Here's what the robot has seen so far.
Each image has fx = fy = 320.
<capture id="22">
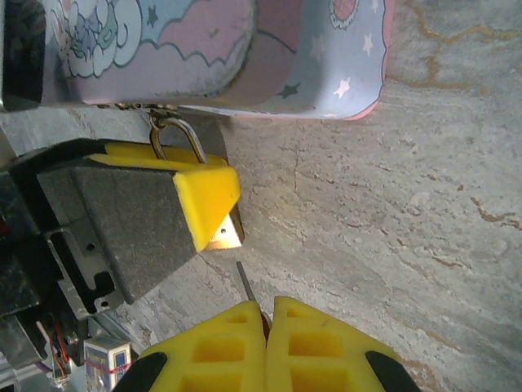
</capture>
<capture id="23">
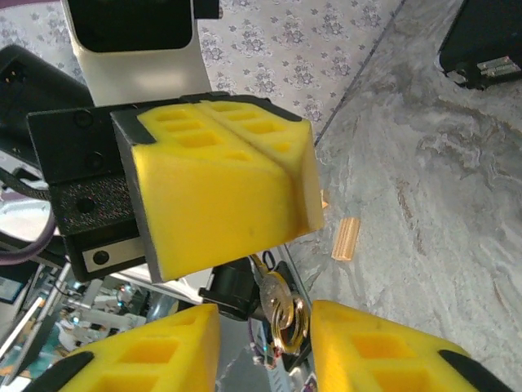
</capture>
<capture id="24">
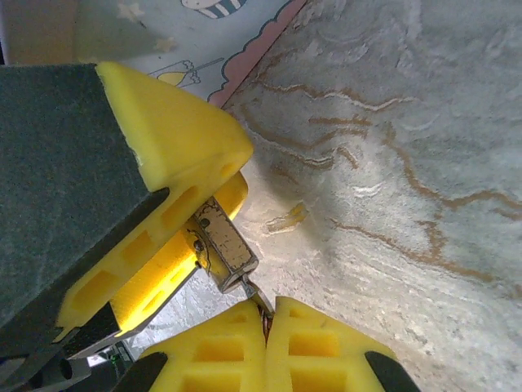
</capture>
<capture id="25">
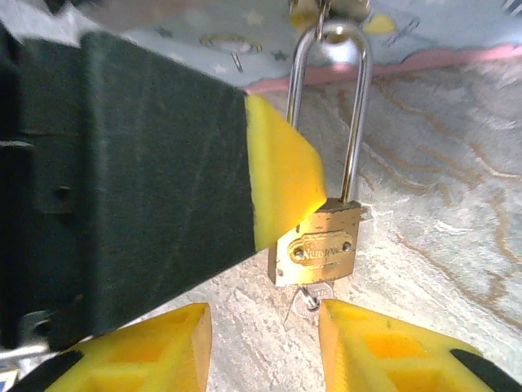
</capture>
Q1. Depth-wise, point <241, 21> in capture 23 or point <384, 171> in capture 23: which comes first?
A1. Point <384, 171> in capture 23.

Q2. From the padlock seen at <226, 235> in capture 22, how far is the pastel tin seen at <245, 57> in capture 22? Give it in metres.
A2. 0.106m.

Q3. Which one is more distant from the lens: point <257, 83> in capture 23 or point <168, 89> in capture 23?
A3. Point <257, 83> in capture 23.

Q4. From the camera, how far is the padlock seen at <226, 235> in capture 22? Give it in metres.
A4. 0.159m.

